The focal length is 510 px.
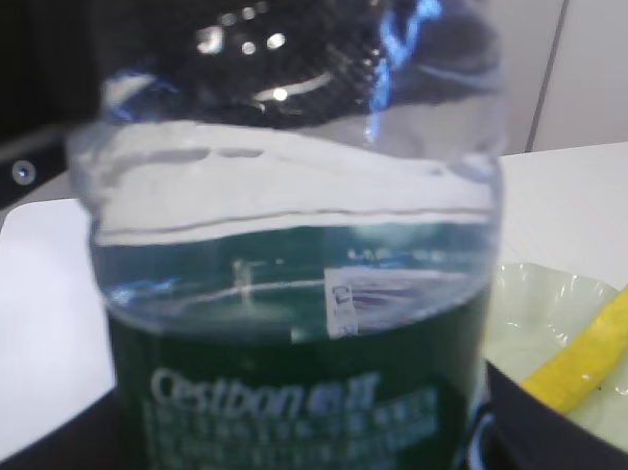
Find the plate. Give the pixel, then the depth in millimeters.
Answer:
[532,303], 515 millimeters

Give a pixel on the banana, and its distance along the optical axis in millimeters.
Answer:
[588, 350], 452 millimeters

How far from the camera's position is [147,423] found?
0.077 metres

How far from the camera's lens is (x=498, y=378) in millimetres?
87

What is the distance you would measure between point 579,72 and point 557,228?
0.859m

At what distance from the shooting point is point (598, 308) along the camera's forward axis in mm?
487

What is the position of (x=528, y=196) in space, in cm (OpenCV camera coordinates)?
(31.4, -5.7, 75.2)

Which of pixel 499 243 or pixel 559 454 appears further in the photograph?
pixel 499 243

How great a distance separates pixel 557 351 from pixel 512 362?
0.151 ft

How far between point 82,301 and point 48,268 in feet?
0.283

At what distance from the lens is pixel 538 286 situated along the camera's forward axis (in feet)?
1.687

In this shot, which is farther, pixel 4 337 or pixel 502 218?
pixel 502 218

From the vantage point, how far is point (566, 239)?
0.661 m

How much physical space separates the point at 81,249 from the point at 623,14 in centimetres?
124.2

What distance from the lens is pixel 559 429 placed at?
0.074m

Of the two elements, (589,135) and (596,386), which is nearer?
(596,386)

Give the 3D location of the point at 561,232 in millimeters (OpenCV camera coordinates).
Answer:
(323, -3, 672)

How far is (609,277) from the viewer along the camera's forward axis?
0.597 meters

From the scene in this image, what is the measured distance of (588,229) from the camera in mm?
680
